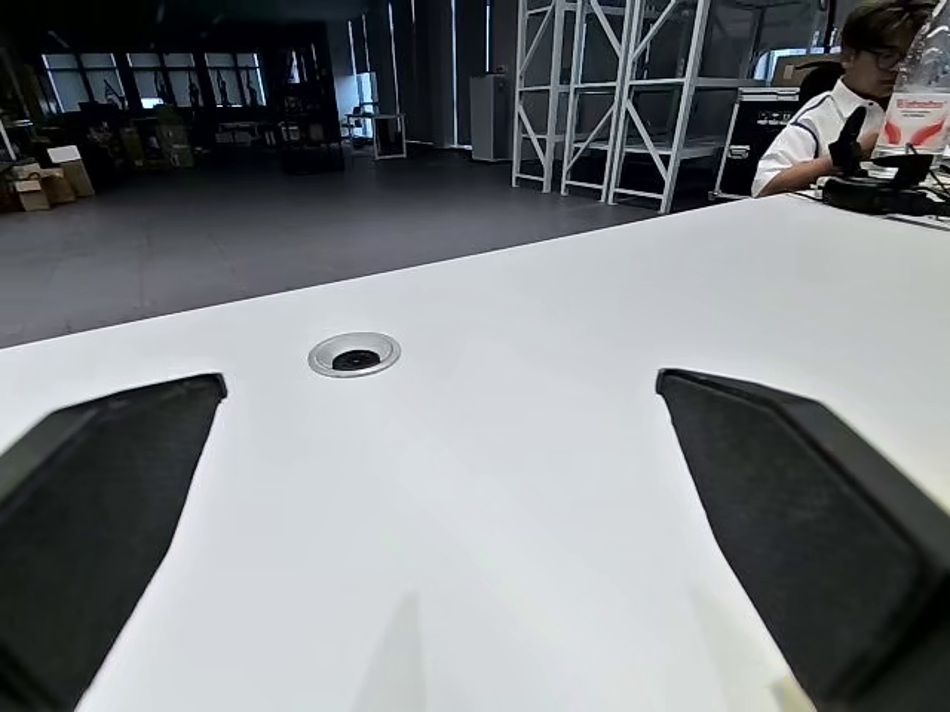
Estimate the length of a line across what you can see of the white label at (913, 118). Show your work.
Real size ≈ 8.9 cm
Edge pixels: (913, 94), (913, 147)
Apparent size = 147 - 94 = 53 px
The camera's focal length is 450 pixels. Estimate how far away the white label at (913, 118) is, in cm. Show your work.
Distance = focal length × real size / apparent size = 450 × 8.9 / 53 = 75.6 cm
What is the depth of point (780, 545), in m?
0.06
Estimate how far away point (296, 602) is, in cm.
15.8
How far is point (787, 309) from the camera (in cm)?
37.7
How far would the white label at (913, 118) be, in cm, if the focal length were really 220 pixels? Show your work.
Distance = focal length × real size / apparent size = 220 × 8.9 / 53 = 36.9 cm
